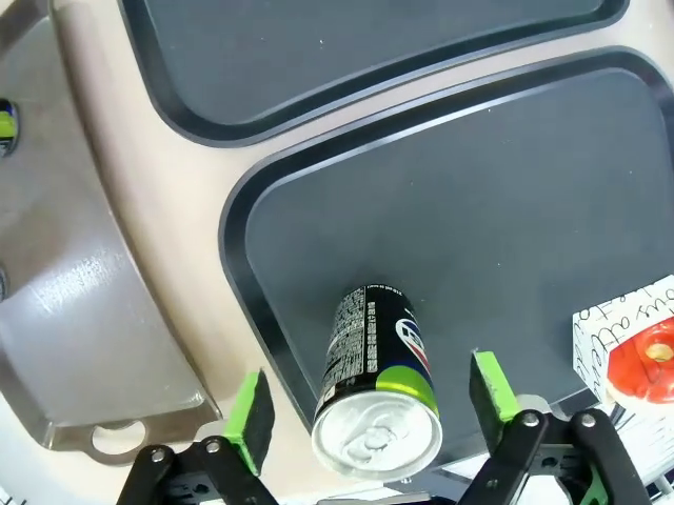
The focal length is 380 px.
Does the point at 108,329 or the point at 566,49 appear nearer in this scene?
the point at 566,49

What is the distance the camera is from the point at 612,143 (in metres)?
0.204

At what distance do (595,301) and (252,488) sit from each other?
0.265 meters

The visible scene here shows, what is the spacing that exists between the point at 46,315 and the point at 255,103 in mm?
261

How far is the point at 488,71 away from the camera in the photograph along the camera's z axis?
0.657 ft

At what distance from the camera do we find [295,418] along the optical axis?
283 mm

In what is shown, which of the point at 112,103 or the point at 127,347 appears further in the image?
the point at 127,347

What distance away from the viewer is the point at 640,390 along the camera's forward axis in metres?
0.179

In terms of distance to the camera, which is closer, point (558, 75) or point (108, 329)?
point (558, 75)

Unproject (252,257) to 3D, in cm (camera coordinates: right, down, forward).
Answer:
(-5.5, -0.1, 24.4)

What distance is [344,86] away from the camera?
0.683 ft

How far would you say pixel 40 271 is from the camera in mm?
257

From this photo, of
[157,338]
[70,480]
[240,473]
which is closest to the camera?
[240,473]

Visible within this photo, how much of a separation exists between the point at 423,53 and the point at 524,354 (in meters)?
0.218

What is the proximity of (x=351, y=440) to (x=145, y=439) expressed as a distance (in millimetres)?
246

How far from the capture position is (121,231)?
236 mm

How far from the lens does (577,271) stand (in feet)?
0.765

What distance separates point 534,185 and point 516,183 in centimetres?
1.3

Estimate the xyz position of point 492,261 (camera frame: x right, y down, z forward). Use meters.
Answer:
(0.101, 0.002, 0.235)

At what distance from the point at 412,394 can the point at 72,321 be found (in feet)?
0.940

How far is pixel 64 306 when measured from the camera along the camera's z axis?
265 mm

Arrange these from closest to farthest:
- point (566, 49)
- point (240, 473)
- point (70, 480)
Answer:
point (240, 473) < point (566, 49) < point (70, 480)

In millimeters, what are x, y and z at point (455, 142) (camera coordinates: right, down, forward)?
(71, -69, 215)
